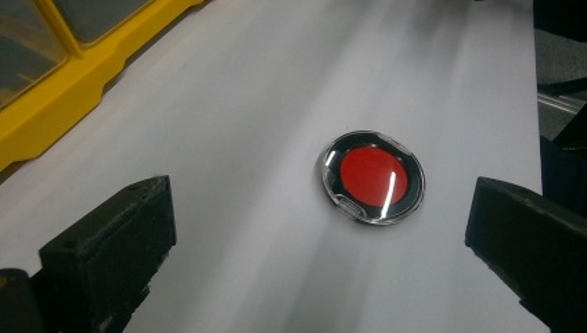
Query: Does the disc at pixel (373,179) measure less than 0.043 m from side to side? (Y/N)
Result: N
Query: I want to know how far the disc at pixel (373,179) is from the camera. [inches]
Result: 7 in
